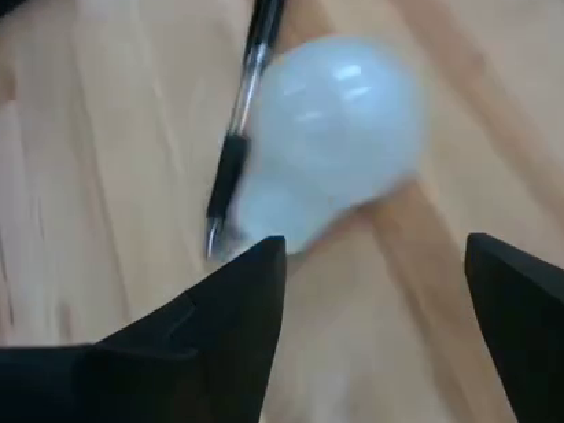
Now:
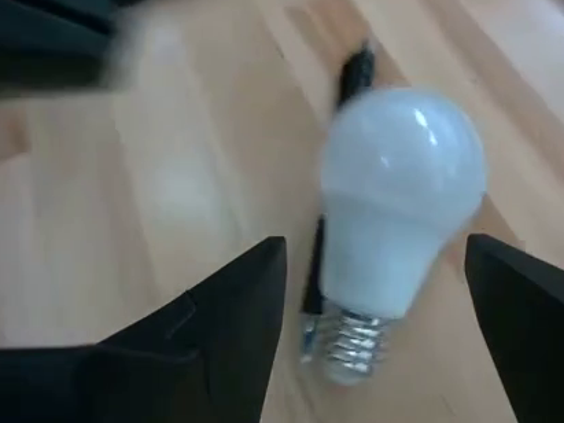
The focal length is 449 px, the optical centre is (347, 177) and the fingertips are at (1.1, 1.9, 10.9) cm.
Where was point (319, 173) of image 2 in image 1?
[239, 103]
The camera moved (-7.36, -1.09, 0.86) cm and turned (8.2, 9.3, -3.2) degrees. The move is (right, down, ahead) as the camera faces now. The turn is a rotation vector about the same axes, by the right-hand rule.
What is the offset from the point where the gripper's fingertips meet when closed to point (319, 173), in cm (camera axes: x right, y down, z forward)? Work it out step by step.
In image 1: (239, 103)
Lens distortion: small
With the camera's turn undone = (239, 103) rotated by (-8.2, -9.3, 3.2) degrees = (163, 158)
Parallax in x = 163 − 319 = -156 px
Pixels from centre = 163 − 347 = -184 px
Depth = (focal length × move right − pixels from centre × move ahead) / parallax = (449 × (-7.36) − (-184) × 0.86) / (-156) = (-3304.64 − (-158.24)) / (-156) = -3146.4 / (-156) = 20.2 cm
Right of the camera = (x − centre x) × depth / focal length = (319 − 347) × 20.2 / 449 = -1.3 cm
Down from the camera = (y − centre y) × depth / focal length = (173 − 177) × 20.2 / 449 = -0.2 cm
Offset = (right, down, depth) − fingertips = (-1.3, -0.2, 20.2) − (1.1, 1.9, 10.9) = (-2.4, -2.1, 9.3) cm
Would closing now pinch that exact spot? no
